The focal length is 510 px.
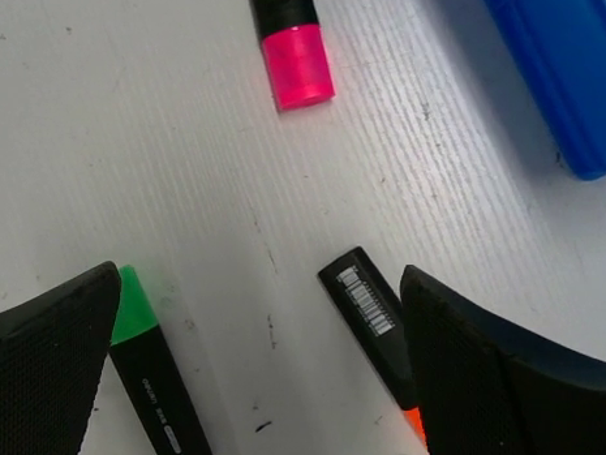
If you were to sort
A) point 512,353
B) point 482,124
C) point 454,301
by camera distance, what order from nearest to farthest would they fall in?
point 512,353, point 454,301, point 482,124

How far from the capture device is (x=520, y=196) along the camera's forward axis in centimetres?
23.5

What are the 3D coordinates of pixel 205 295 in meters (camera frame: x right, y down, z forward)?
(-0.047, 0.033, 0.246)

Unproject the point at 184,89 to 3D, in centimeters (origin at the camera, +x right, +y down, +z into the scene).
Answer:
(-5.7, -6.6, 24.2)

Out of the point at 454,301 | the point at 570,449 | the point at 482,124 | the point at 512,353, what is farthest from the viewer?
the point at 482,124

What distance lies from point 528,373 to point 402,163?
16.9 centimetres

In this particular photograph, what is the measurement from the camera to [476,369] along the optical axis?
95 millimetres

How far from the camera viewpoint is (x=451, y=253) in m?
0.24

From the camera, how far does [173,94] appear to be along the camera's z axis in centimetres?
24.2

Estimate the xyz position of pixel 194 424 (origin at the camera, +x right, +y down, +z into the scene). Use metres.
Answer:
(-0.051, 0.093, 0.239)

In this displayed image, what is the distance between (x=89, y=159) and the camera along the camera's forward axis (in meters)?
0.25

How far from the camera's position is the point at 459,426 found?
0.339ft

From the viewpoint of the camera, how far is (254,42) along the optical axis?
0.24 m

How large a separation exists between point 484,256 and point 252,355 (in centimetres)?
11.8

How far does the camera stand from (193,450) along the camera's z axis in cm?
23.8

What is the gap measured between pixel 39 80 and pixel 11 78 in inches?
0.61

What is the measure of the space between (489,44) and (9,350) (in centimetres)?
22.5

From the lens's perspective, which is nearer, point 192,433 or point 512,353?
point 512,353

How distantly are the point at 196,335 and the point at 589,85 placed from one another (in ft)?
0.65

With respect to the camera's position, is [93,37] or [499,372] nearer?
[499,372]

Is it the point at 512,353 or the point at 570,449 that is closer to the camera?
the point at 570,449

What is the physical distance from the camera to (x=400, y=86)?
23.6 centimetres

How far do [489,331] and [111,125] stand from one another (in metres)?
0.21
